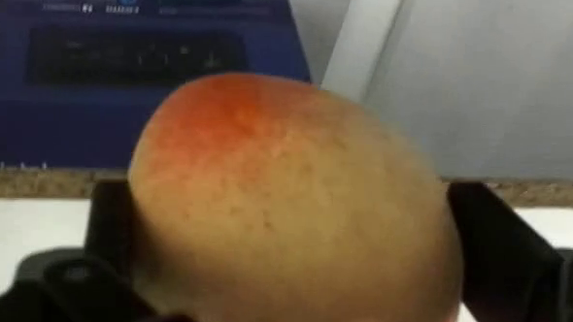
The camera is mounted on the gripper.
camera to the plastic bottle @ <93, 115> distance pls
This photo doesn't show any plastic bottle.
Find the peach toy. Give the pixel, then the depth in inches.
<289, 181>, 5.5in
